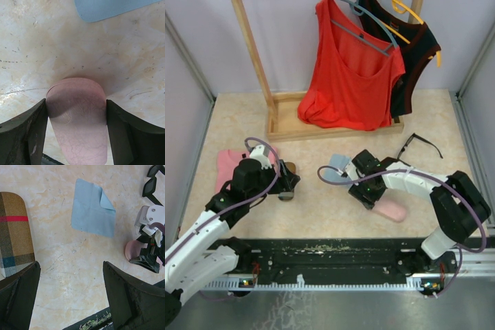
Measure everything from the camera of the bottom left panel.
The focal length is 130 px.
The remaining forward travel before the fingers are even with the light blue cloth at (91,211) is 221 millimeters.
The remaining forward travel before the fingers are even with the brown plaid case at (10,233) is 81 millimeters.
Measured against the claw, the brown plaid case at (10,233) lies left.
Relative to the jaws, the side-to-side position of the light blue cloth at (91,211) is 52 millimeters right.
